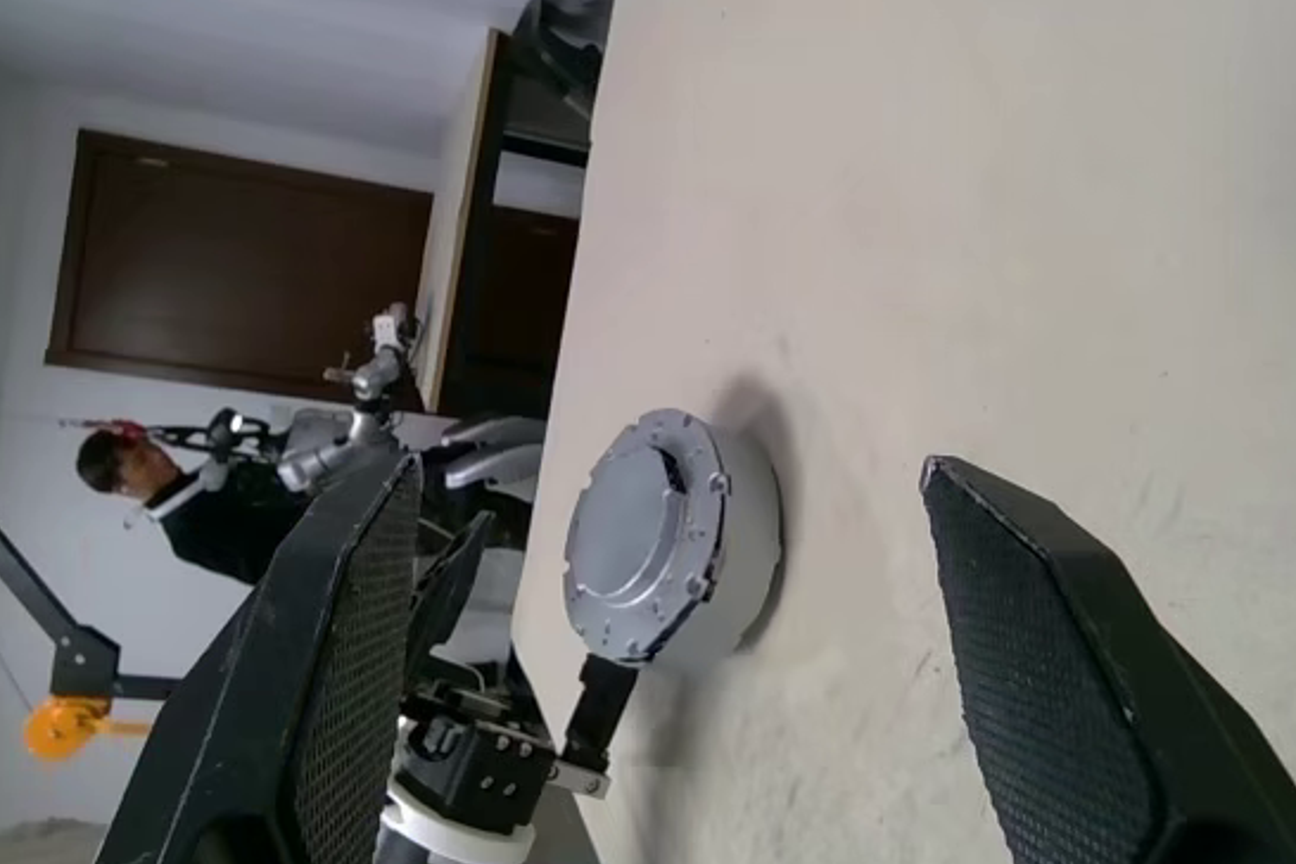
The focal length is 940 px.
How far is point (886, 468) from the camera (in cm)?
25.4
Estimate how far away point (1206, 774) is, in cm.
6.3
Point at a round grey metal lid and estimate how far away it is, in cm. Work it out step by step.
Position in the image: (644, 528)
Edge pixels: (620, 661), (670, 412)
Size in the image = √((670 - 620)² + (661 - 412)²) = 254 px
Actual size ≈ 8.9 cm
Depth = focal length × actual size / size in the image = 940 × 8.9 / 254 = 32.9 cm
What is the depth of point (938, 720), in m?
0.22
